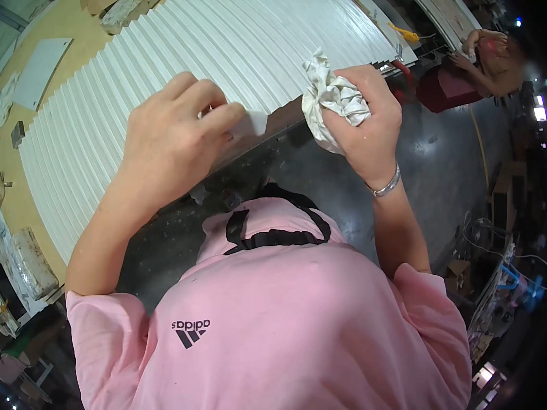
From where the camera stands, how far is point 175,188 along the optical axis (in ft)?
0.500

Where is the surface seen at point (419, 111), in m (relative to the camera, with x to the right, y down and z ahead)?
(1.427, -0.857, 1.501)

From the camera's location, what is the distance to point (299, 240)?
1.061ft

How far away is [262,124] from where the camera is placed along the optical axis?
209mm

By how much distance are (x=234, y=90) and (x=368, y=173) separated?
0.614 feet

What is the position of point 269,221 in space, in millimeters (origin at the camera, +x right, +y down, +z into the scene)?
(-7, 29, 362)

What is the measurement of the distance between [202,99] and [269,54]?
158 millimetres

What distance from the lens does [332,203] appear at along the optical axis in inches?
57.65

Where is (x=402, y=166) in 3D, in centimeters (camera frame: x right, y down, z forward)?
(102.6, -29.5, 142.2)

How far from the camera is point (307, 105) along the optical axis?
0.699ft

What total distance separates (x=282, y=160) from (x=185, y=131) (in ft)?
4.121

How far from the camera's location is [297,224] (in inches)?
14.55

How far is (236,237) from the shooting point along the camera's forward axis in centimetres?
33.1

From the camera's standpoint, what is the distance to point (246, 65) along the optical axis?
23.0 centimetres

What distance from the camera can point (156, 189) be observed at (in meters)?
0.146
